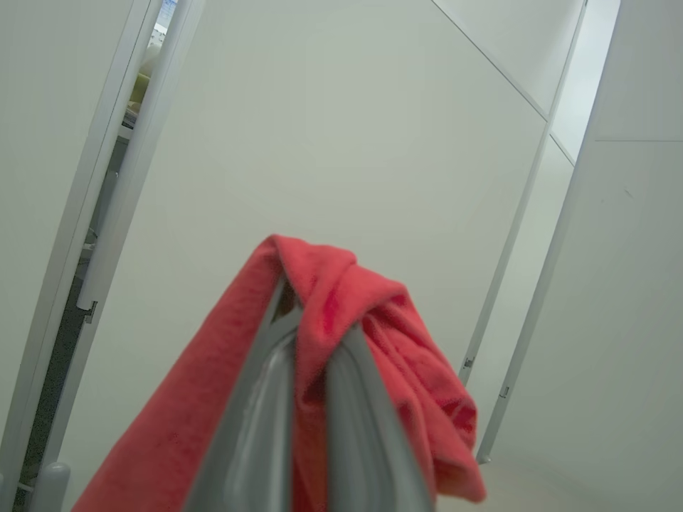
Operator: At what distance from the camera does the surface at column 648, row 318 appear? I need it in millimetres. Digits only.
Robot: 809
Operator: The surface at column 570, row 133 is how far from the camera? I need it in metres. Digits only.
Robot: 1.14
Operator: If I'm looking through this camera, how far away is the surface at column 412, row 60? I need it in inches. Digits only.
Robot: 29
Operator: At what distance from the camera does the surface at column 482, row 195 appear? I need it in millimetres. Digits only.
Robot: 1021
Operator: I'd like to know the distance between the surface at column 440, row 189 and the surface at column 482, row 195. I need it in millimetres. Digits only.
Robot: 199
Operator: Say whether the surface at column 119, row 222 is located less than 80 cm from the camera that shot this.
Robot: Yep.
